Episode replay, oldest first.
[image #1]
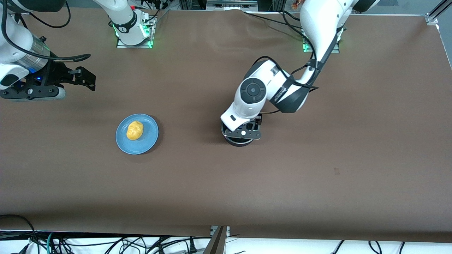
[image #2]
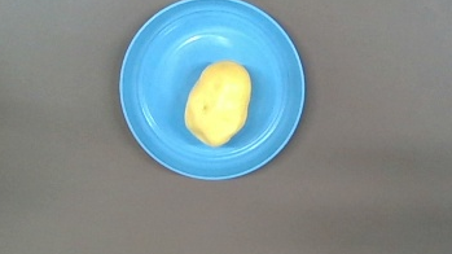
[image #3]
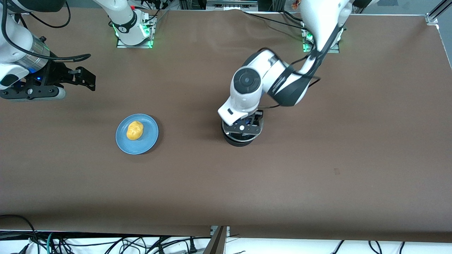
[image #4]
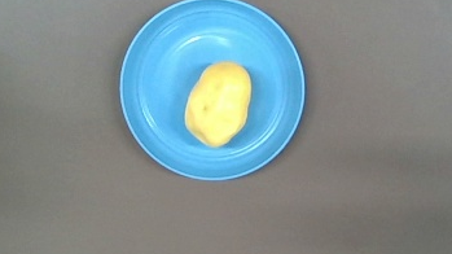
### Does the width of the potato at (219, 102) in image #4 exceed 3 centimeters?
Yes.

